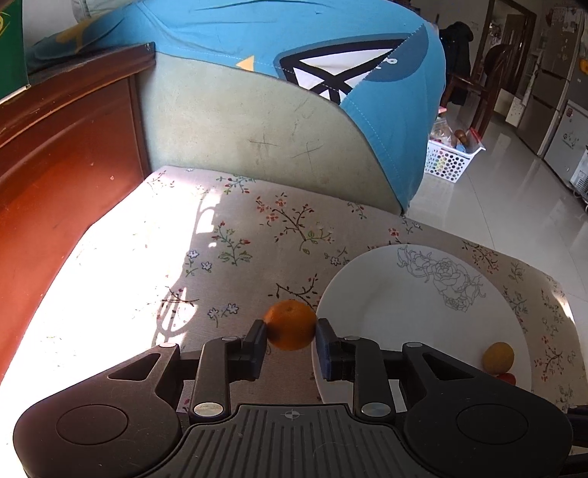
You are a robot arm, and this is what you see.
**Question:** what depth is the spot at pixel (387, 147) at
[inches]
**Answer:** I'd estimate 9.8 inches.

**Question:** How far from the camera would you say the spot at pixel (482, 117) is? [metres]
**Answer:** Its depth is about 1.505 metres.

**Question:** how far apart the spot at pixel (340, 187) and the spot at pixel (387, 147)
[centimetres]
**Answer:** Best guess: 6.9 centimetres.

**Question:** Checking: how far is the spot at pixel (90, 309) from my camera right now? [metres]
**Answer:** The depth is 0.186 metres.

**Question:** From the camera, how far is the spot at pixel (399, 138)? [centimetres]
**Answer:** The spot at pixel (399, 138) sits about 24.2 centimetres away.

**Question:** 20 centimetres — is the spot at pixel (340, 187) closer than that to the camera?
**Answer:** no

